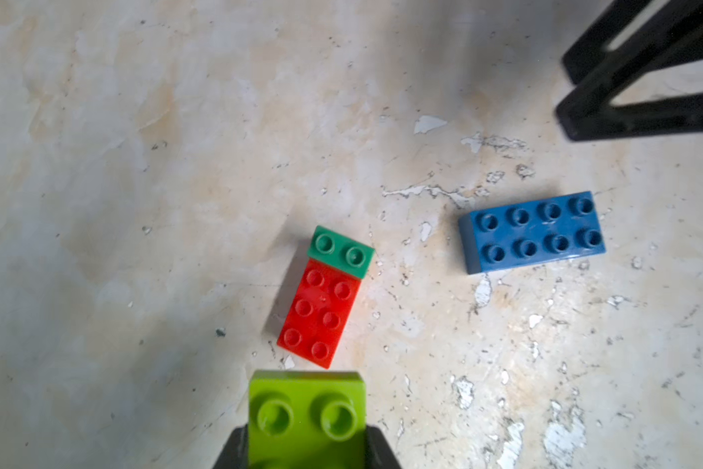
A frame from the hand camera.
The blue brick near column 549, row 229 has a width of 3.1 centimetres.
